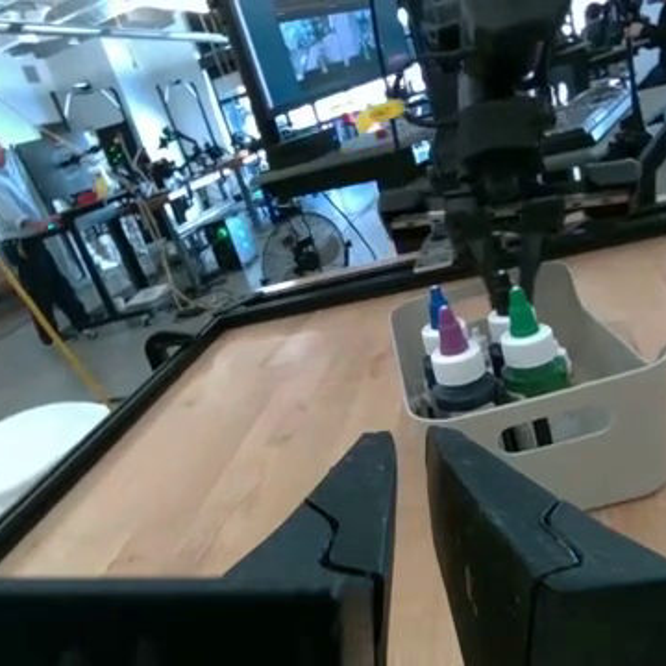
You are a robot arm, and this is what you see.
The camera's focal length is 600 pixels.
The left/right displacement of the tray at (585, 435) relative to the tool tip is 0.106 meters to the right.
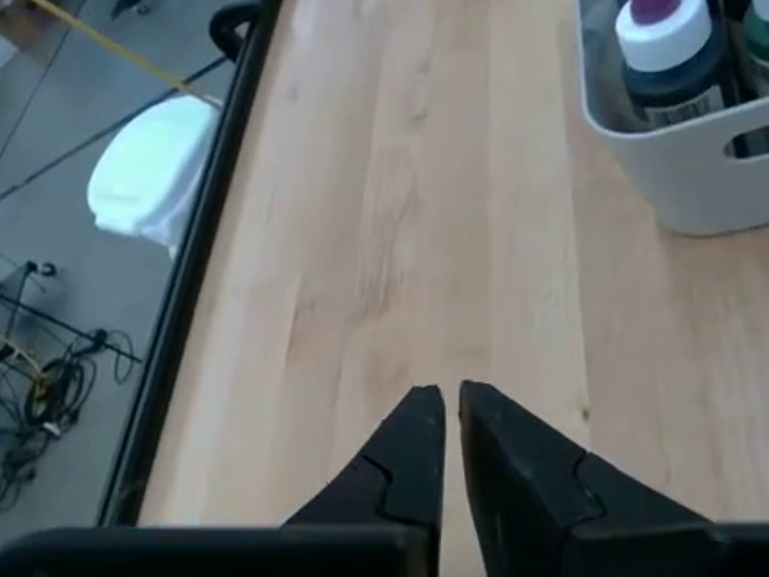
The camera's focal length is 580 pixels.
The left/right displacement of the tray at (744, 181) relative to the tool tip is 0.124 meters to the right.
